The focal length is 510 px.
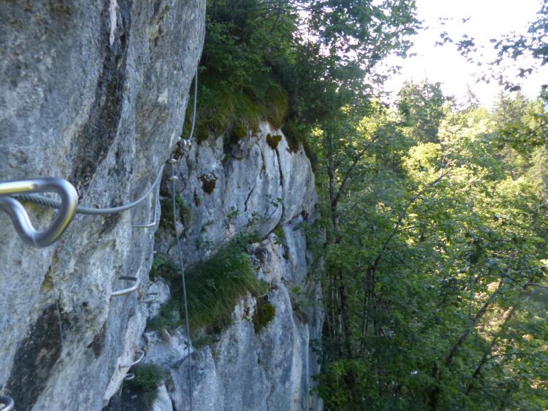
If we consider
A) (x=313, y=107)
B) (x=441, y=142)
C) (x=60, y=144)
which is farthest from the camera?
(x=441, y=142)

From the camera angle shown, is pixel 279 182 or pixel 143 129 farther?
pixel 279 182

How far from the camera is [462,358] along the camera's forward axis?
8741 mm

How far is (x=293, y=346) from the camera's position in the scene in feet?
25.6

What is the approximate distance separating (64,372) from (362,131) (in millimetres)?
9289

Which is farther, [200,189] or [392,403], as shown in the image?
[392,403]

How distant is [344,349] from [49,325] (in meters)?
7.99

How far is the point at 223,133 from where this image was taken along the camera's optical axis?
24.6 ft

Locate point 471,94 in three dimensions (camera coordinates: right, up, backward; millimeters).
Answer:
(12710, 7175, -32702)

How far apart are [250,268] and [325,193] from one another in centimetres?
411

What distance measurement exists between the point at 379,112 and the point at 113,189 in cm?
793

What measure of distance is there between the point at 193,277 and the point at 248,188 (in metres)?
1.88

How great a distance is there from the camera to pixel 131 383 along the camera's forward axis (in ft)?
16.7

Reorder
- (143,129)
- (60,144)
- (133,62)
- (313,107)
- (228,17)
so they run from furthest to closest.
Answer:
1. (313,107)
2. (228,17)
3. (143,129)
4. (133,62)
5. (60,144)

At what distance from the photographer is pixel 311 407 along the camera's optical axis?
938 centimetres

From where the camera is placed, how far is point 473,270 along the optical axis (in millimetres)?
8169

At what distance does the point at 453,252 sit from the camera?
8.95 metres

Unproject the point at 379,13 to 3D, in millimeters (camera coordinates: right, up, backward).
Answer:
(1791, 3261, -8536)

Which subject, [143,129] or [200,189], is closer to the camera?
[143,129]

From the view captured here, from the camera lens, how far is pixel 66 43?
196cm

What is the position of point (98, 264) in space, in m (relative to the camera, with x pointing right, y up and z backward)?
(-0.97, -0.33, -2.80)

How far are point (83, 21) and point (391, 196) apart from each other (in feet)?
25.7

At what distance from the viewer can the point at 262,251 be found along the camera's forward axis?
26.3ft
